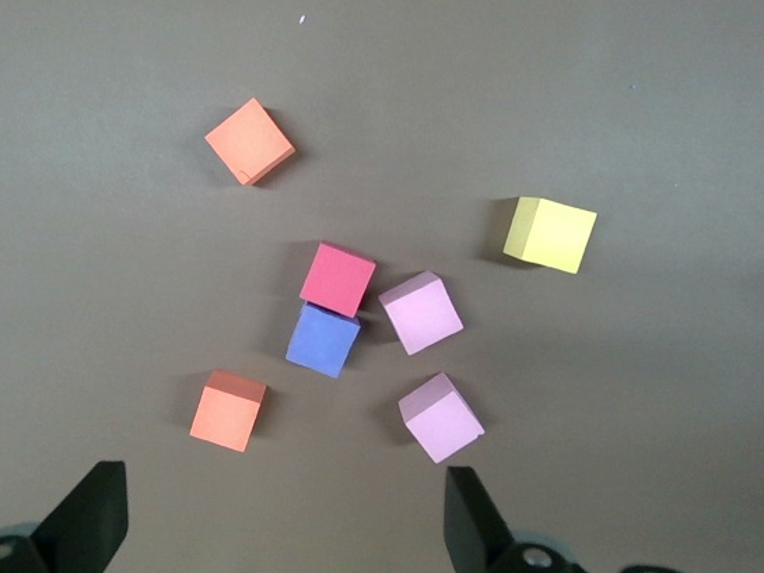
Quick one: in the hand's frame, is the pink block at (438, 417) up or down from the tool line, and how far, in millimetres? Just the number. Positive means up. -109
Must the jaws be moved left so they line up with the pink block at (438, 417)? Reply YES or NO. NO
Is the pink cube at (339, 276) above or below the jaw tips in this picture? above
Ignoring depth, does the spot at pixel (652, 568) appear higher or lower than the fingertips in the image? lower
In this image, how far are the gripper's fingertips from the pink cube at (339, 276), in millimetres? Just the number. 396
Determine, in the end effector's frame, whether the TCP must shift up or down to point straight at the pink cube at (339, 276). up
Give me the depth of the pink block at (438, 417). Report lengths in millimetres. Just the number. 577
